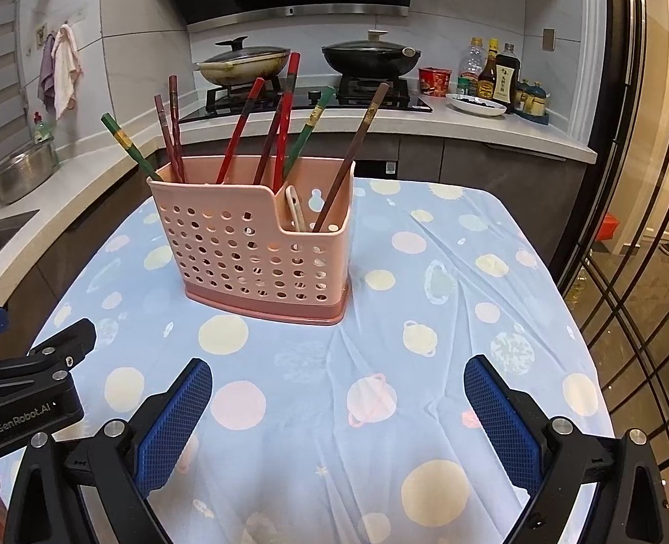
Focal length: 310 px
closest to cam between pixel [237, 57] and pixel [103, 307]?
pixel [103, 307]
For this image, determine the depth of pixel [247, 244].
about 0.257 meters
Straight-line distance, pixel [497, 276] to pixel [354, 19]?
about 1.174 meters
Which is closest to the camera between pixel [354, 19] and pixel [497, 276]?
pixel [497, 276]
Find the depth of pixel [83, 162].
about 0.657 meters
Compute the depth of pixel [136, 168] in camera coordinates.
about 0.670 meters
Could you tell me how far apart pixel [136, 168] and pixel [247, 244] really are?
about 0.655 meters
